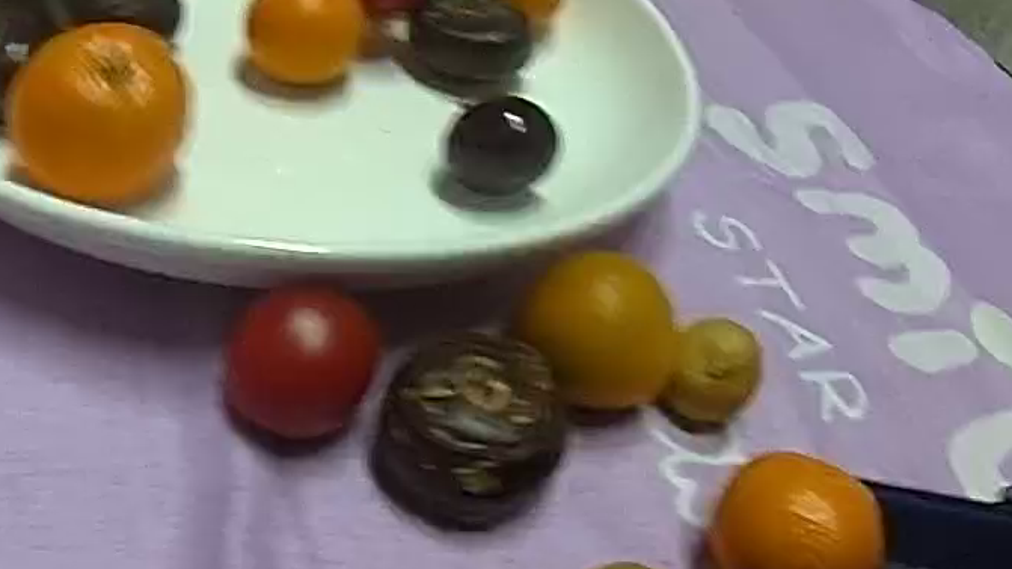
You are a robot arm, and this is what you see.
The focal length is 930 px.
Q: Is the red tomato located at (302, 352) closer to the image's right edge than to its left edge?
A: no
Q: Looking from the camera, should the label 'the red tomato located at (302, 352) is on the right of the dark purple fruit located at (504, 141)' be rejected?
A: yes
Q: In an unaltered print of this photo, which half, right or left, should you tell a friend to check for the part of the white plate located at (285, 187)?
A: left
Q: Compared with the dark purple fruit located at (504, 141), does the red tomato located at (302, 352) have more room between it and the photo's bottom edge?
A: no
